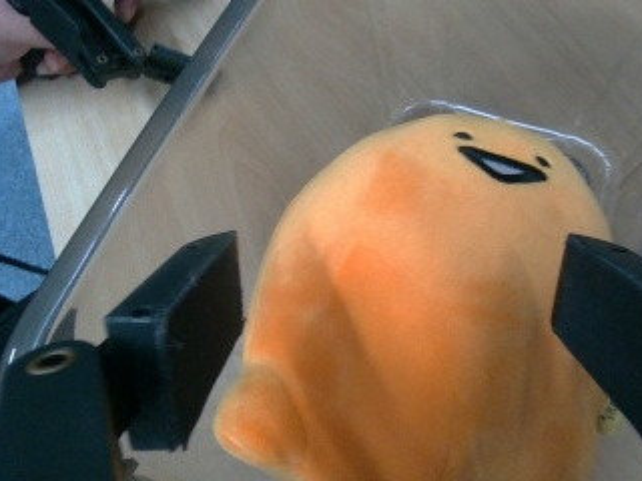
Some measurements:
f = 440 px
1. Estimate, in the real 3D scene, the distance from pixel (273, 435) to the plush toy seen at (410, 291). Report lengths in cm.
It's about 4.7 centimetres.
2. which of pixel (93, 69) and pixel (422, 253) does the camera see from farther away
The farther one is pixel (93, 69).
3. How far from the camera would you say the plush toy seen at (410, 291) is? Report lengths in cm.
Maybe 11.0 centimetres.
